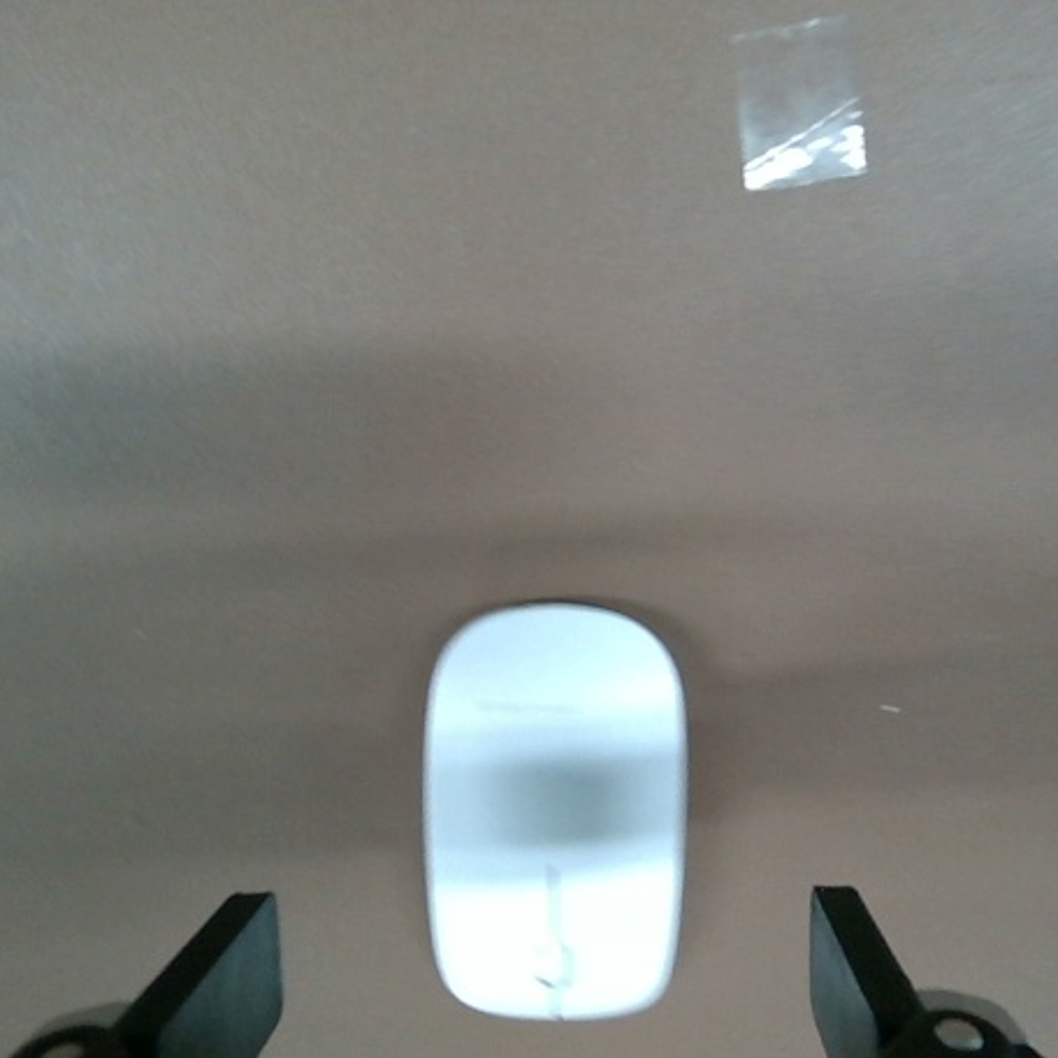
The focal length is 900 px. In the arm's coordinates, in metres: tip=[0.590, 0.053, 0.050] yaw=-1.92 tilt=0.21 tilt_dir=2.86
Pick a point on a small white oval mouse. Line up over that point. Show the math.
Small white oval mouse: at (555, 741)
Going straight down, the gripper lands at: (557, 778)
Offset right in the image ≈ 0.000 m
Offset up in the image ≈ 0.009 m
Image right, in the arm's axes = (cos(yaw), sin(yaw)) = (cos(-1.92), sin(-1.92)) = (-0.342, -0.940)
Image up, in the arm's axes = (-sin(yaw), cos(yaw)) = (0.940, -0.342)
Move = offset right × image right + offset up × image up = 0.000 × (-0.342, -0.940) + 0.009 × (0.940, -0.342) = (0.008, -0.003) m
Target = tip + move = (0.590, 0.053) + (0.008, -0.003) = (0.598, 0.050) m
Distance to move = √(0.008² + (-0.003)²) = 0.009 m
Already lined up (within 0.02 m)? 0.009 < 0.02, so yes
